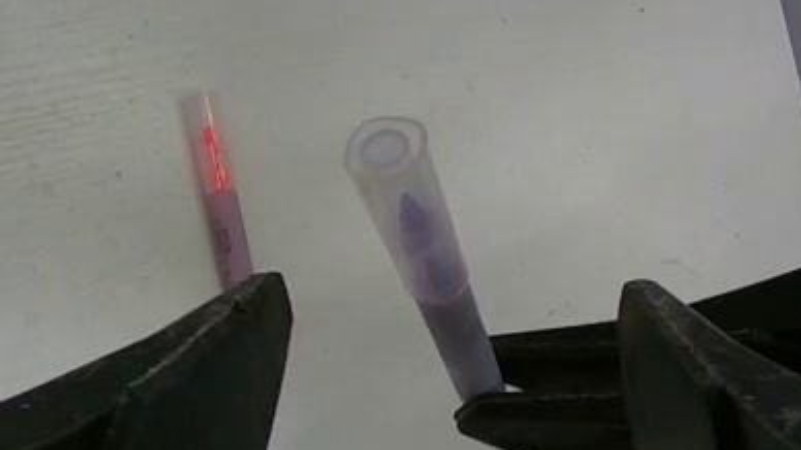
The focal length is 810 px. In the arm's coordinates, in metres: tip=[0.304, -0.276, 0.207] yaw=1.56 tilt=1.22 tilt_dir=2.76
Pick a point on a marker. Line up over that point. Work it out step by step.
Marker: pixel (217, 186)
Spot straight below the gripper: (430, 296)
Offset right in the picture ~ 0.038 m (measured in the arm's xy plane; from this camera angle, the point appears left of the landing spot)
Offset up in the picture ~ 0.052 m
Picture right, in the arm's axes = (cos(yaw), sin(yaw)) = (cos(1.56), sin(1.56)) = (0.011, 1.000)
Picture up, in the arm's axes = (-sin(yaw), cos(yaw)) = (-1.000, 0.011)
Move = offset right * picture right + offset up * picture up = 0.038 * (0.011, 1.000) + 0.052 * (-1.000, 0.011) = (-0.052, 0.039) m
Target = tip + move = (0.304, -0.276) + (-0.052, 0.039) = (0.252, -0.237) m
Length of the move = sqrt((-0.052)**2 + 0.039**2) = 0.065 m
Already lined up (within 0.02 m)? 0.065 >= 0.02, so no
